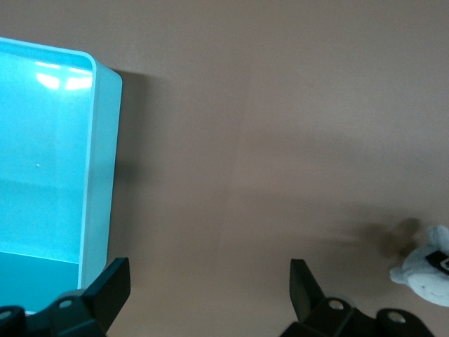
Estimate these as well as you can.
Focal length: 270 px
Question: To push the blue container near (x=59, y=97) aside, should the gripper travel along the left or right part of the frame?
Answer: left

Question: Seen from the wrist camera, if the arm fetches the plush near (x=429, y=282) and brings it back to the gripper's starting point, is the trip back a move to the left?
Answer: yes

